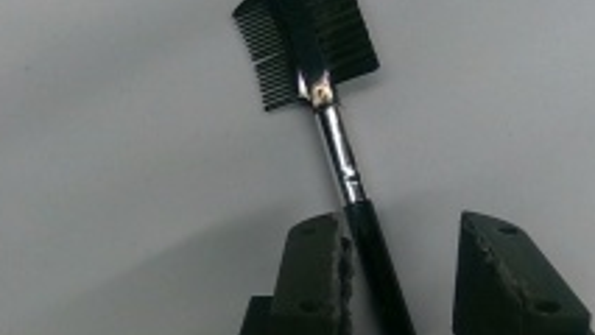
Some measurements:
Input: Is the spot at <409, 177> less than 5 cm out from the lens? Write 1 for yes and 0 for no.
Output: 0
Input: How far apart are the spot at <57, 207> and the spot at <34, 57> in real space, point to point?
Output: The distance is about 3.4 cm.
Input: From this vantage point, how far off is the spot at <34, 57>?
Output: Close to 13.9 cm.
